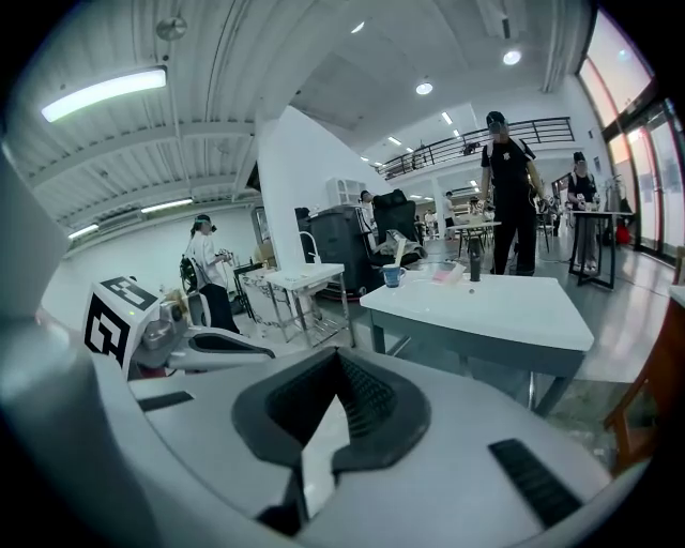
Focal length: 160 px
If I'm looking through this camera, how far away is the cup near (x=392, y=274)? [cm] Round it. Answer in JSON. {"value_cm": 66}
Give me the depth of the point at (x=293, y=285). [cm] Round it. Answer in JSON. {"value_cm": 104}
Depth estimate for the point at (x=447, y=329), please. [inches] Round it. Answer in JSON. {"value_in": 16}
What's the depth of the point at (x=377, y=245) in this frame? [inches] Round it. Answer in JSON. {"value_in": 78}
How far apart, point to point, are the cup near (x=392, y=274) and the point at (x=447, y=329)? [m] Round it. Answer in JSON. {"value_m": 0.32}
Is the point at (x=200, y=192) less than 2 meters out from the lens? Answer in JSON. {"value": false}
